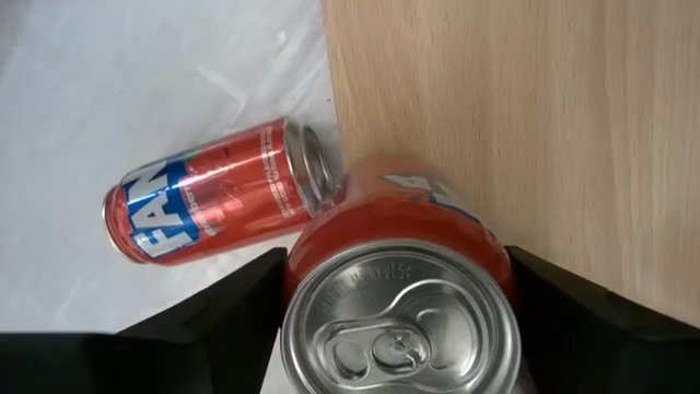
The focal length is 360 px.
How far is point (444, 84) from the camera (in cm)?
18.1
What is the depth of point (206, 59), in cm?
22.6
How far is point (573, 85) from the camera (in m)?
0.18
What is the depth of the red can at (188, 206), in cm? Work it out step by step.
Physical size ~ 12.6 cm
Endpoints: (108, 234), (325, 161)
Apparent size = sqrt((325 - 108)**2 + (234 - 161)**2) = 229 px
Depth = focal length * physical size / apparent size = 360 * 12.6 / 229 = 19.8 cm
